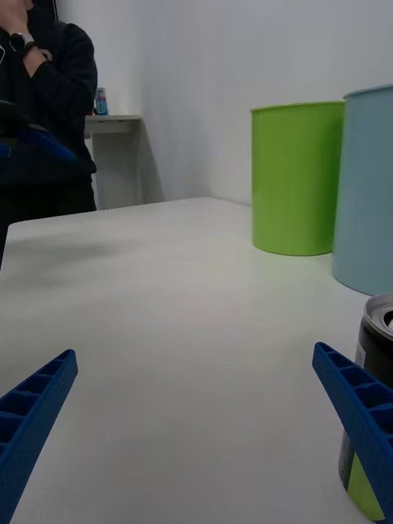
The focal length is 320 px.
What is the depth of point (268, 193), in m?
0.504
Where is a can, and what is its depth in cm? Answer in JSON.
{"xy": [374, 350], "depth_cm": 13.3}
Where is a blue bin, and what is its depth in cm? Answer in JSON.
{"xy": [363, 246], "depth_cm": 37.1}
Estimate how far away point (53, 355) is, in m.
0.297
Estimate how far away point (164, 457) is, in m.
0.195
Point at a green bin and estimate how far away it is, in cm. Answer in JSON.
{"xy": [295, 160], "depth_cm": 46.2}
